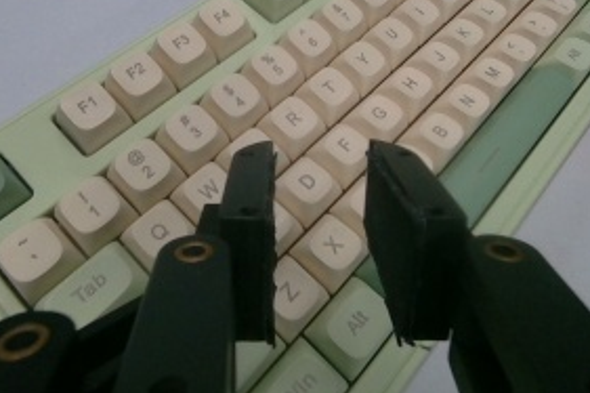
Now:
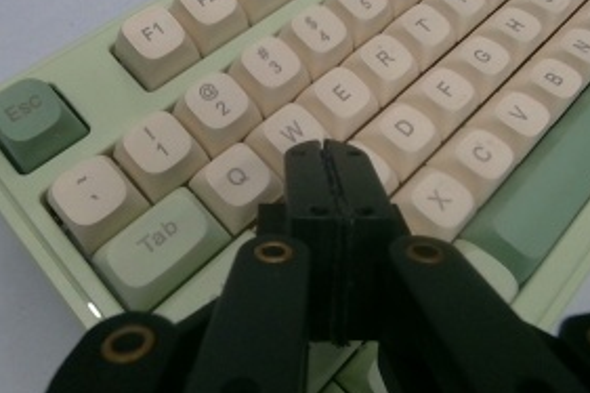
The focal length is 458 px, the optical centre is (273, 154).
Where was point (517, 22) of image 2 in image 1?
[412, 80]
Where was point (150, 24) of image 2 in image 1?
[85, 97]
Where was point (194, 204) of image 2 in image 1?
[122, 257]
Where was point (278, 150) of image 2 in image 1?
[195, 206]
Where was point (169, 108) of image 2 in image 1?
[101, 172]
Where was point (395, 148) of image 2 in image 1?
[297, 200]
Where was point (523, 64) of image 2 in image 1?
[416, 119]
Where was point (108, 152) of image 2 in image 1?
[48, 213]
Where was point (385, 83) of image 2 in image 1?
[293, 141]
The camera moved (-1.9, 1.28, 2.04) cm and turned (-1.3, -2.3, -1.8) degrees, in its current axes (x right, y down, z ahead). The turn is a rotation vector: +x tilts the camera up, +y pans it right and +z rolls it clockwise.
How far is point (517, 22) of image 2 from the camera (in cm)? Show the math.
Same point in image 1: (412, 80)
Lens distortion: small
Corrected for the turn = (412, 80) rotated by (1.3, 2.3, 1.8) degrees = (435, 73)
Shift in x = 435 - 517 = -82 px
Pixels from centre = 435 - 273 = 162 px
Depth = (focal length * move right - pixels from centre * move ahead) / shift = (458 * (-1.9) - 162 * 2.04) / (-82) = (-870.2 - 330.48) / (-82) = -1200.68 / (-82) = 14.6 cm
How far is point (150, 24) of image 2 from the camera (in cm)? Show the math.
Same point in image 1: (85, 97)
Lens distortion: small
Corrected for the turn = (85, 97) rotated by (1.3, 2.3, 1.8) degrees = (108, 82)
Shift in y = 82 - 24 = 58 px
Pixels from centre = 82 - 154 = -72 px
Depth = (focal length * move down - pixels from centre * move ahead) / shift = (458 * 1.28 - (-72) * 2.04) / 58 = (586.24 - (-146.88)) / 58 = 733.12 / 58 = 12.6 cm
